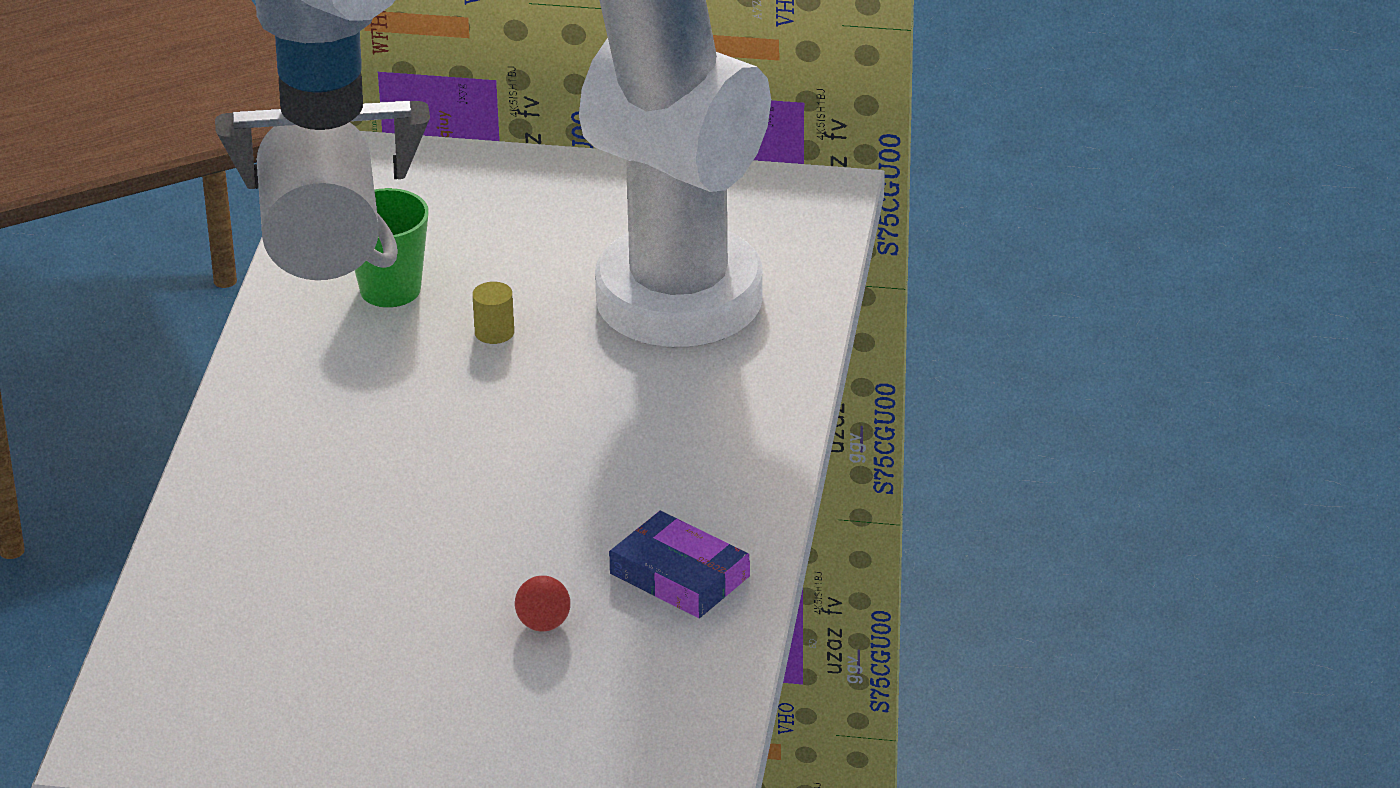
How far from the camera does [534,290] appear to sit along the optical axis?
3.275 metres

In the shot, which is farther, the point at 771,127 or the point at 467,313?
the point at 771,127

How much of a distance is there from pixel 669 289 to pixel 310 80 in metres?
0.579

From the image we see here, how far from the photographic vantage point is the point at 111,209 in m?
4.895

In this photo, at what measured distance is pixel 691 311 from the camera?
10.465ft

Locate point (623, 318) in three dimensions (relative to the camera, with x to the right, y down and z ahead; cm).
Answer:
(-6.2, -6.1, 320.8)

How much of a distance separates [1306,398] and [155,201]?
1.432 meters

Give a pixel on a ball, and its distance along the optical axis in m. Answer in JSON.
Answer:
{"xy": [542, 603], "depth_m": 2.907}

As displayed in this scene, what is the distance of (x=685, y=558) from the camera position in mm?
2962

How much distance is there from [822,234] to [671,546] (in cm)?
45.4

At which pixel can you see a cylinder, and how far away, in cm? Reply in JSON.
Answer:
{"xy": [493, 312], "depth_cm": 319.8}

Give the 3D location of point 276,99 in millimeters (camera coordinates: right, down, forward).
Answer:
(-452, -315, 4246)

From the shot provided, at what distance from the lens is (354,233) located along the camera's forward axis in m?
2.748

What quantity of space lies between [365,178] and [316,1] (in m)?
0.177

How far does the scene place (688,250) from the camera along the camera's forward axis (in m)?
3.183

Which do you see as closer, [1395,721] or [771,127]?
[771,127]

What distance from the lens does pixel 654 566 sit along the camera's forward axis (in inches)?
116.34

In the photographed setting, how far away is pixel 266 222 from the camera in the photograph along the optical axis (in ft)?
8.968

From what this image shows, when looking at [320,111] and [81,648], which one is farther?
[81,648]
